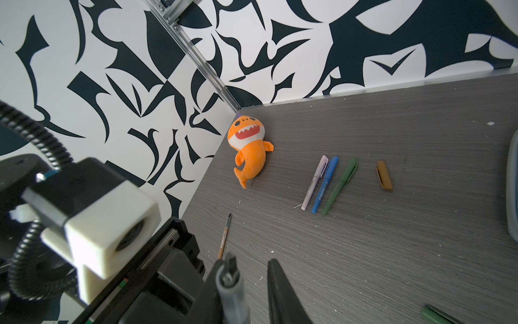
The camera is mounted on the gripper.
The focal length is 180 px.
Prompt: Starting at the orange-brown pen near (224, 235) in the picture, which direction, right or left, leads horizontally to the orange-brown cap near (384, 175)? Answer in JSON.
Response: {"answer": "right"}

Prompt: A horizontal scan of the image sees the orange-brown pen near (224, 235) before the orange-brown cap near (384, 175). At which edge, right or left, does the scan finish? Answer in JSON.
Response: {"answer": "right"}

